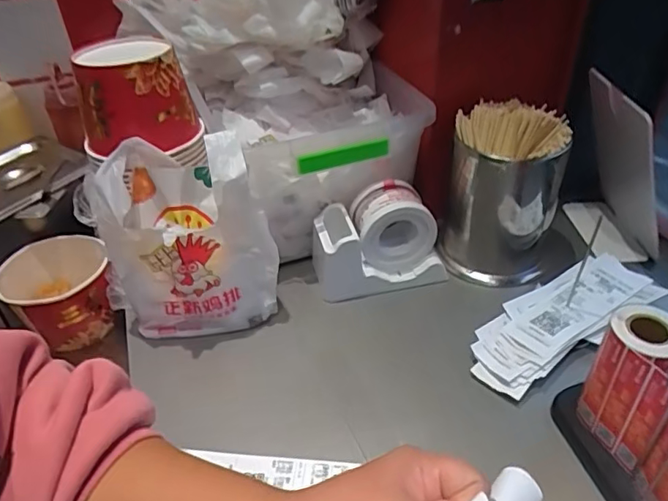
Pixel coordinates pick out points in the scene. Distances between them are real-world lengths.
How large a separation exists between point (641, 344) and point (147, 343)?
0.486 m

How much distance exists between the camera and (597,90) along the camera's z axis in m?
0.647

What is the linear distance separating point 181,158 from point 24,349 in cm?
30.9

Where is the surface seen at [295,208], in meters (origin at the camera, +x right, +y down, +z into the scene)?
(-0.045, -0.051, 0.645)

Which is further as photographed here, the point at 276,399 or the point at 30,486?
the point at 276,399

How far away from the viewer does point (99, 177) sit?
52.9 cm

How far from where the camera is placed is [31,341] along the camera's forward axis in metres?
0.314

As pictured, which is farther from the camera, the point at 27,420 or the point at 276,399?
the point at 276,399

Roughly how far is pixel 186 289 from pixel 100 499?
30.5cm

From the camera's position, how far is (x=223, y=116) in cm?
70.9

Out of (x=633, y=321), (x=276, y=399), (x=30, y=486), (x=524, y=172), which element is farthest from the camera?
(x=276, y=399)

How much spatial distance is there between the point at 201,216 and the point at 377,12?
0.340 metres

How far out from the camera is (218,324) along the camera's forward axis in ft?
1.957

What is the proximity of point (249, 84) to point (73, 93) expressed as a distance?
0.902ft

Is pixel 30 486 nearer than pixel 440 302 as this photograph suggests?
Yes

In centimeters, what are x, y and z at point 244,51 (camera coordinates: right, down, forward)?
(-11.5, -25.4, 69.0)

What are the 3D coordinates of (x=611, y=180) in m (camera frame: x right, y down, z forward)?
(0.365, -0.093, 0.714)

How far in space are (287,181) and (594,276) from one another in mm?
362

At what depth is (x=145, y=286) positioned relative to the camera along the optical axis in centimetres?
57.4

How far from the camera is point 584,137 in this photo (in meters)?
0.722

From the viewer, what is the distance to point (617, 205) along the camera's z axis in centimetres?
71.1

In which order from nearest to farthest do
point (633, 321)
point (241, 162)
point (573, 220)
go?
point (633, 321), point (241, 162), point (573, 220)

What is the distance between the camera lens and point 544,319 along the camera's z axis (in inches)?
22.27
